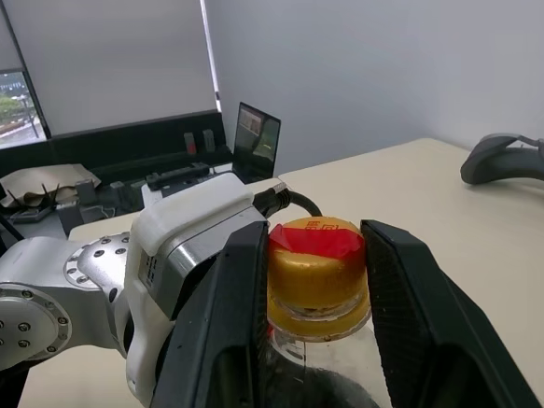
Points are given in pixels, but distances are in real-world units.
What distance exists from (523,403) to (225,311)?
48 millimetres

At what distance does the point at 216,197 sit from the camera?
0.125 m

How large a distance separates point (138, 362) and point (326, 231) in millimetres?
94

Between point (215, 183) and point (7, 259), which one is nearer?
point (215, 183)

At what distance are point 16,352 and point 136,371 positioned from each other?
0.106m

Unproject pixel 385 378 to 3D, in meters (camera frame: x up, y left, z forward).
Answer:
(-0.038, -0.024, 0.078)

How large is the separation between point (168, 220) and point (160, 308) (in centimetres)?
3.4

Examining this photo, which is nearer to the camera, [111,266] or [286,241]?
[286,241]

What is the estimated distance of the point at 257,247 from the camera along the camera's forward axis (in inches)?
3.07

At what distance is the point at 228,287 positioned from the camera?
6.8 centimetres

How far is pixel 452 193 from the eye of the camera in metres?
0.564

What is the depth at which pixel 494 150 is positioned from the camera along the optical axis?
20.33 inches

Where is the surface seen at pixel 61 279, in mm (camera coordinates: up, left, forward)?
(-39, 109, 189)

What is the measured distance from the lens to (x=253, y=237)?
8.3 centimetres

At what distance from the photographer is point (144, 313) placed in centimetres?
13.4

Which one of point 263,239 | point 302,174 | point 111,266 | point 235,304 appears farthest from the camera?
point 302,174

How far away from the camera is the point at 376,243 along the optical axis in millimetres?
88

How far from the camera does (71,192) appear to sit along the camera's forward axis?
1477 millimetres

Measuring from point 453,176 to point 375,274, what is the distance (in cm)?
59.1

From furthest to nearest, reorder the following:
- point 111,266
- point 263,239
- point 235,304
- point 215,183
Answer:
point 111,266 → point 215,183 → point 263,239 → point 235,304

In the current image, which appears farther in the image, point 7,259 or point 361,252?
point 7,259

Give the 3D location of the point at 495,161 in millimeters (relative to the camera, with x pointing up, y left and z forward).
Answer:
(63, -329, 530)

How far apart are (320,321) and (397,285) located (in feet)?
0.098
